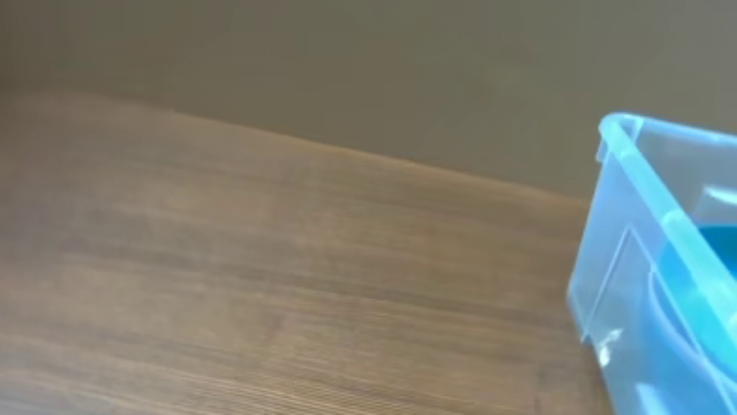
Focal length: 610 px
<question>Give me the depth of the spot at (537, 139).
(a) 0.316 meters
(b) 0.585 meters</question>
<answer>b</answer>
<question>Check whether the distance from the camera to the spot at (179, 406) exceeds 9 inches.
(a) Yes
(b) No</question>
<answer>a</answer>
